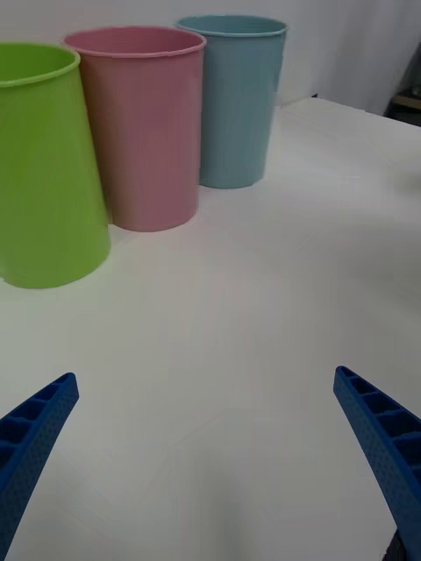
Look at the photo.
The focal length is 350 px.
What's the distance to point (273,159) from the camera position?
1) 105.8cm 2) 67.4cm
2) 67.4cm

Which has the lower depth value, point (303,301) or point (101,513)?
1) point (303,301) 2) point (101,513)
2) point (101,513)

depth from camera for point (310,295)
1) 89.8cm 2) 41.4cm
2) 41.4cm

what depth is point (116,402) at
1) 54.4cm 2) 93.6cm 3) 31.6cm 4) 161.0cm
3) 31.6cm

